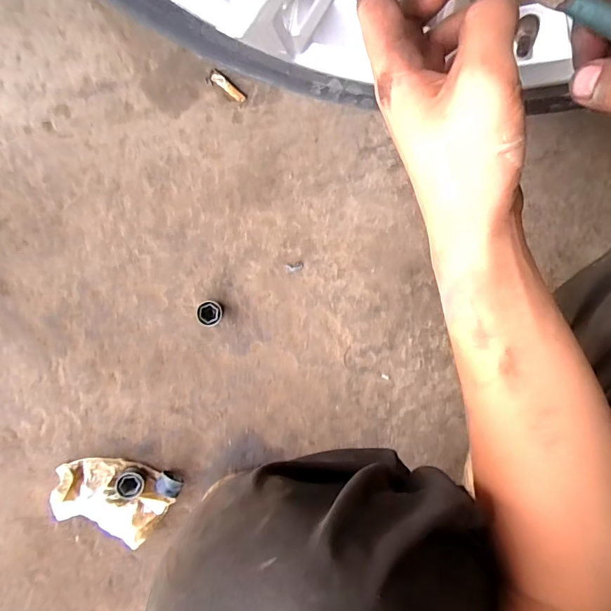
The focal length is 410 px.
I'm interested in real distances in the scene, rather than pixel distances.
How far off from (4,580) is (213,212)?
47.9 cm

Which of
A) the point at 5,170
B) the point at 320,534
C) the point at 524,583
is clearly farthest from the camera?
the point at 5,170

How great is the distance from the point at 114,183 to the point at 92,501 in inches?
14.03

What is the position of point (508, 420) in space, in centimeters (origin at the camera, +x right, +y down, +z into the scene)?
(10.3, 5.8, 20.9)

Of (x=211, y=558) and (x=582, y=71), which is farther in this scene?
(x=582, y=71)

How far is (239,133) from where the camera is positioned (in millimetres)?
500

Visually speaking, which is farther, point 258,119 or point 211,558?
point 258,119

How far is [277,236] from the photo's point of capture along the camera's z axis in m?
0.513

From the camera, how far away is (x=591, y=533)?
0.669ft

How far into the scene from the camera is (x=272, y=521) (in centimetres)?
14.8

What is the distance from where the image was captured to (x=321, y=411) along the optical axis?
531 millimetres

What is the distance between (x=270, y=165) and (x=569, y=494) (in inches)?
17.29

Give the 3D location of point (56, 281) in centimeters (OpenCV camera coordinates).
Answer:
(-28.3, -2.7, 47.0)

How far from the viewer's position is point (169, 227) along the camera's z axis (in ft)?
1.603

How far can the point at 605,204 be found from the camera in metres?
0.594

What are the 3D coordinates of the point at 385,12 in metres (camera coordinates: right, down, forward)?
(0.037, -0.135, 0.191)

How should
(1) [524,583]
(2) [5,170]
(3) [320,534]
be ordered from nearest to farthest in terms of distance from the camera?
(3) [320,534], (1) [524,583], (2) [5,170]

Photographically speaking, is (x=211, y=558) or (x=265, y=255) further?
(x=265, y=255)

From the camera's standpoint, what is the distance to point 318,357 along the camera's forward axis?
0.529 m

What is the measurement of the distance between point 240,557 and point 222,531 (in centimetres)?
1.5

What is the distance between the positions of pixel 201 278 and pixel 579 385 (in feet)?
1.301

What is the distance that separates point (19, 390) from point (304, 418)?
12.81 inches

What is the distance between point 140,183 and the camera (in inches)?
18.91
